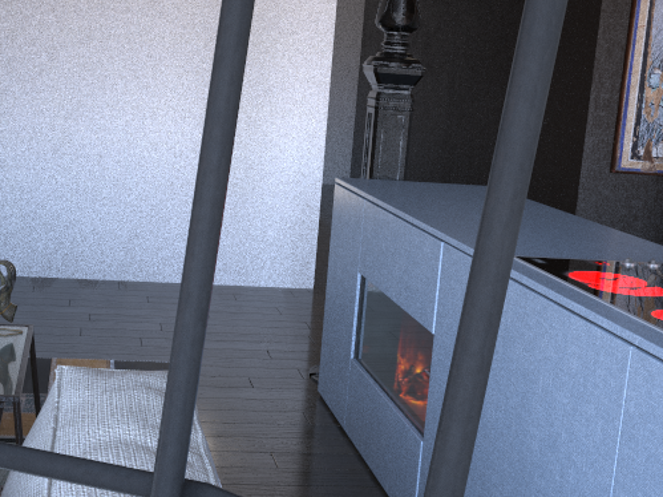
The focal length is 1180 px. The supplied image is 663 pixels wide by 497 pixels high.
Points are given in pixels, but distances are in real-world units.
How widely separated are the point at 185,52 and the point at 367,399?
309 cm

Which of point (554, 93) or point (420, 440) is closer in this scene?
point (420, 440)

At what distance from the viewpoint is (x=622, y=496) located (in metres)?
2.03

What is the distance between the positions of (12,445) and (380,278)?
322cm

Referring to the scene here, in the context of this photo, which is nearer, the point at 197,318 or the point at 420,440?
the point at 197,318

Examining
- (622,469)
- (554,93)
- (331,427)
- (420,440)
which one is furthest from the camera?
(554,93)

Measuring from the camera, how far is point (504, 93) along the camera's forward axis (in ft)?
26.8

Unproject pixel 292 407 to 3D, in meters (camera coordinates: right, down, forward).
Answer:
(-0.14, 0.59, 4.33)

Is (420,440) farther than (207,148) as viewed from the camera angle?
Yes

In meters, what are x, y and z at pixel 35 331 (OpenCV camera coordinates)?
(-1.31, 0.37, 5.13)

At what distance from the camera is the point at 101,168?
6.31m

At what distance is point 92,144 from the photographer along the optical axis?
628 cm

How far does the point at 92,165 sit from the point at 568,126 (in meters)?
2.81

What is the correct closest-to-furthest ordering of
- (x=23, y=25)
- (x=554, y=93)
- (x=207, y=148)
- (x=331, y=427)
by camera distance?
1. (x=207, y=148)
2. (x=331, y=427)
3. (x=23, y=25)
4. (x=554, y=93)

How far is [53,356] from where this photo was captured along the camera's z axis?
15.6 feet

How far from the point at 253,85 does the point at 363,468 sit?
315 cm

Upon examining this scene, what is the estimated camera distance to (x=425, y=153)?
391 inches

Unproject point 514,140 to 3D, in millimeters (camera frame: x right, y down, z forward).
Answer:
(52, -31, 340)

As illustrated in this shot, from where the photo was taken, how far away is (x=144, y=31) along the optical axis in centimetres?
624

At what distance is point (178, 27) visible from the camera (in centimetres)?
628

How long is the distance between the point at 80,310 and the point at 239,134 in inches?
55.7

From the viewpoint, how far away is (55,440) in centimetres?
186

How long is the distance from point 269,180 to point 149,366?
2043 mm
